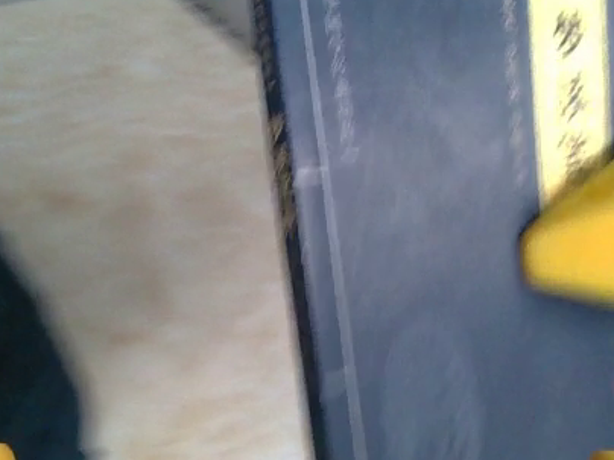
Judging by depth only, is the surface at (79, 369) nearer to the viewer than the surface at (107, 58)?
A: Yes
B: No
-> A
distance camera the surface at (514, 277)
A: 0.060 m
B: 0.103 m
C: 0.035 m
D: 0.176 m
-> D
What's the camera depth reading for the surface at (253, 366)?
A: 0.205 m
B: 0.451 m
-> B
